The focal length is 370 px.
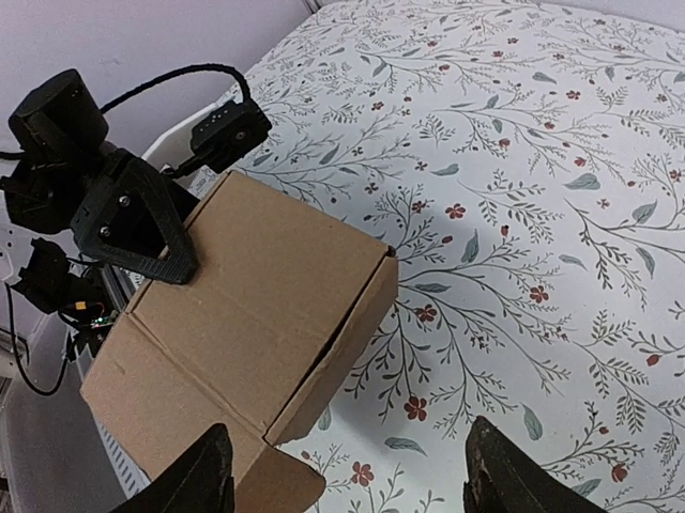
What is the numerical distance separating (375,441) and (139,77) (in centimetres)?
71.2

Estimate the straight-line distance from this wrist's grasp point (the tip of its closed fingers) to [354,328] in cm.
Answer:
6.7

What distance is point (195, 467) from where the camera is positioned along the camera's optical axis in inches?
2.81

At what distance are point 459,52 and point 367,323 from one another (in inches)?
16.66

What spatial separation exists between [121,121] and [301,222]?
619mm

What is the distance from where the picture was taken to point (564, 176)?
27.9cm

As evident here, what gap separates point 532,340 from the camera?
23.0cm

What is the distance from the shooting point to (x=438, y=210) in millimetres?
318

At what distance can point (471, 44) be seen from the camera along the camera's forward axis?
0.425 m

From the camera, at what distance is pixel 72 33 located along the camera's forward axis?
17.22 inches

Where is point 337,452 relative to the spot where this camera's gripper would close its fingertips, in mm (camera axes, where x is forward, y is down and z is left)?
(155, 97, 6)

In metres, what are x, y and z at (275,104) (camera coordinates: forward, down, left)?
(0.542, -0.239, 0.109)

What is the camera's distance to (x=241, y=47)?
0.689 metres

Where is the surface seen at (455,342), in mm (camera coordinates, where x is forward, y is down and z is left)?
(255, 65, -82)

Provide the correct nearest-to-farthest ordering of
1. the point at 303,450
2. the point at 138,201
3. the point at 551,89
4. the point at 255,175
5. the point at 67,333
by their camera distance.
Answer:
1. the point at 138,201
2. the point at 303,450
3. the point at 551,89
4. the point at 255,175
5. the point at 67,333

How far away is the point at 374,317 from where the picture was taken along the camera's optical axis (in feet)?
0.561

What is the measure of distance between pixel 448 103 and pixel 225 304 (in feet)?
1.125

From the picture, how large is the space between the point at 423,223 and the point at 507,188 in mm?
83

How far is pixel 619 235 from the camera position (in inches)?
9.19

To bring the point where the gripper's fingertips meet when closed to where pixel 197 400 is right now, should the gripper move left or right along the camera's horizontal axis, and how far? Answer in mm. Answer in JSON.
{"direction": "left", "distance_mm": 66}

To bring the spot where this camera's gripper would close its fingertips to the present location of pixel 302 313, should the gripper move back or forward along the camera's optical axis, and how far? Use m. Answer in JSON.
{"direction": "forward", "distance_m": 0.062}

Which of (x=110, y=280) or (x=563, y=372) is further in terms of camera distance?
(x=110, y=280)

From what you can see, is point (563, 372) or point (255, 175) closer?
point (563, 372)

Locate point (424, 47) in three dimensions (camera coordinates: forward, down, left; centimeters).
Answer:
(46.2, -29.9, -11.6)

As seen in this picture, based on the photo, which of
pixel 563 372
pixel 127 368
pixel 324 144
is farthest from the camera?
pixel 324 144

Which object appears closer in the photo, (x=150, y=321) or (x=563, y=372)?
(x=150, y=321)

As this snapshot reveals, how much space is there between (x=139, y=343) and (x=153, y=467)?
0.206 ft
